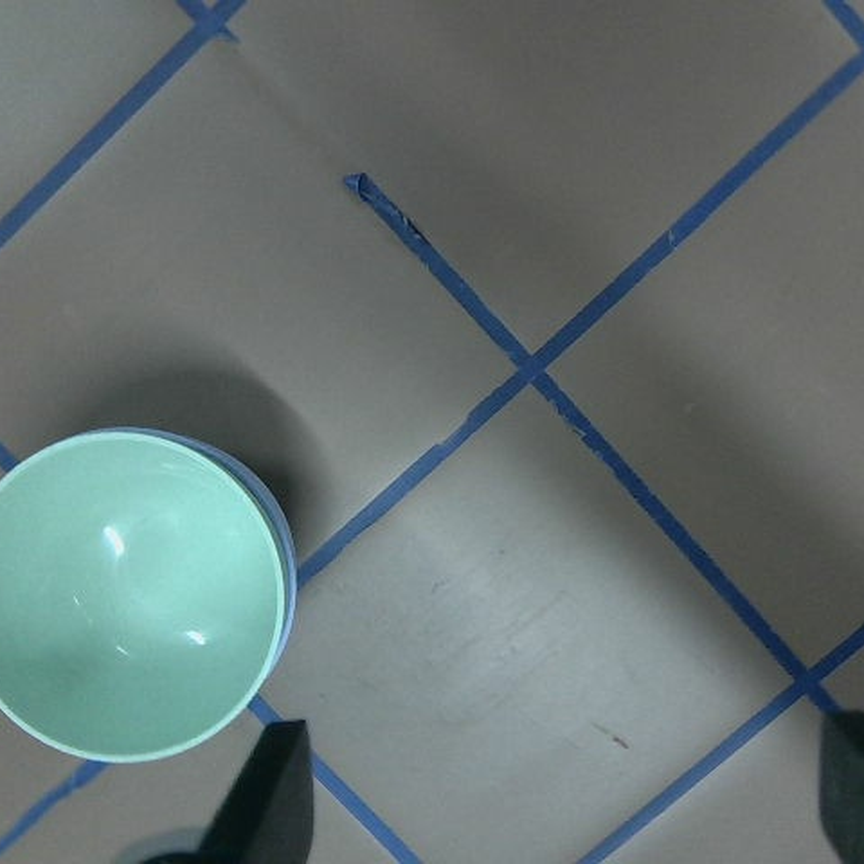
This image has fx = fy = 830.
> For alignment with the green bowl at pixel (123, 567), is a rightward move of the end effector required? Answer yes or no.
no
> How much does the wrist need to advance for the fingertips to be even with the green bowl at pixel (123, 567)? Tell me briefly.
Still 0.282 m.
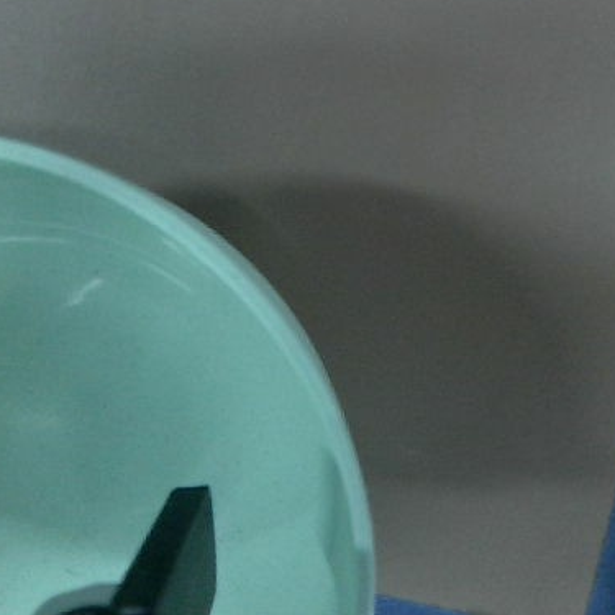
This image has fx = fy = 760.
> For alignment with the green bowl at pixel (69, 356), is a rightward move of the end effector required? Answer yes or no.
no
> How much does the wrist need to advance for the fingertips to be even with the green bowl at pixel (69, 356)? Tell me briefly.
Still 0.031 m.
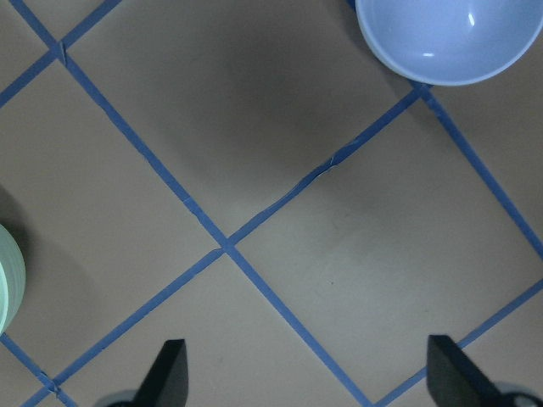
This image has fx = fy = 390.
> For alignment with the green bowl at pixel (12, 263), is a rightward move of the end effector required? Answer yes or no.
no
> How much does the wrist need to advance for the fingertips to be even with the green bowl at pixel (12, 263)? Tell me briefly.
Still 0.187 m.
